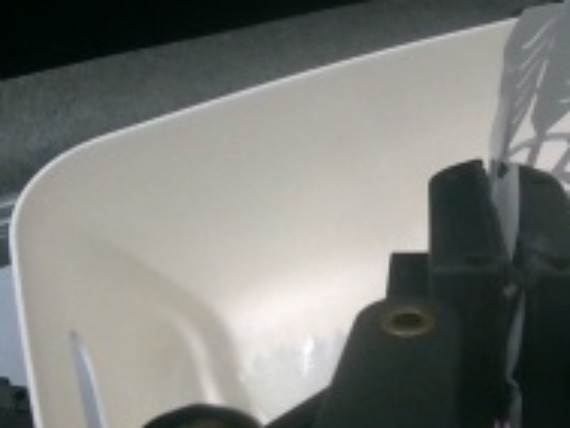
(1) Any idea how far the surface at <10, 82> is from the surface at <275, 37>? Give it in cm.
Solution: 53.7 cm
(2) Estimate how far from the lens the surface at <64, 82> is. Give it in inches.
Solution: 56.6 in
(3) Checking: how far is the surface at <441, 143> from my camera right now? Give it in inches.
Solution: 13.1 in
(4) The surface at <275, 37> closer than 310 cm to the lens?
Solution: Yes
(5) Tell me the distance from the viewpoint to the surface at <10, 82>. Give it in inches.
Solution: 57.2 in
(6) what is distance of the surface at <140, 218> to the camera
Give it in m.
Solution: 0.298 m
